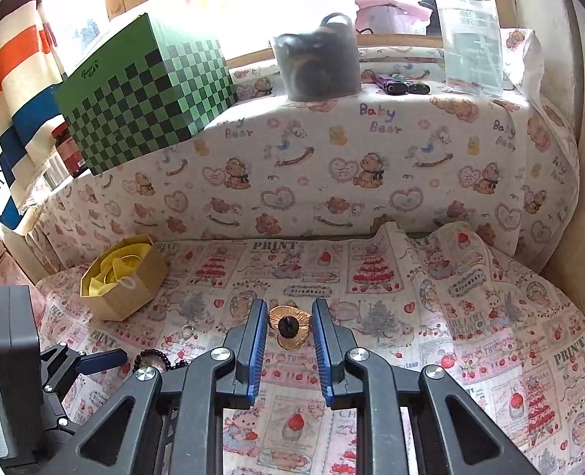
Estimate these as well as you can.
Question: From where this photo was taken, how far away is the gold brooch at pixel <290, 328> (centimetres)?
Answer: Somewhere near 12.1 cm.

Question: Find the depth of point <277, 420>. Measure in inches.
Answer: It's roughly 5.5 in from the lens.

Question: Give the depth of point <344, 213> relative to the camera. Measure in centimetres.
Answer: I'd estimate 26.2 cm.

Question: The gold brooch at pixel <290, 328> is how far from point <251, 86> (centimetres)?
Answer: roughly 29.5 cm

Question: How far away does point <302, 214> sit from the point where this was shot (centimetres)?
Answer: 27.3 cm, roughly.

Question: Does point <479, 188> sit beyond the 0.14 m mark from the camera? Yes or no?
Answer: yes

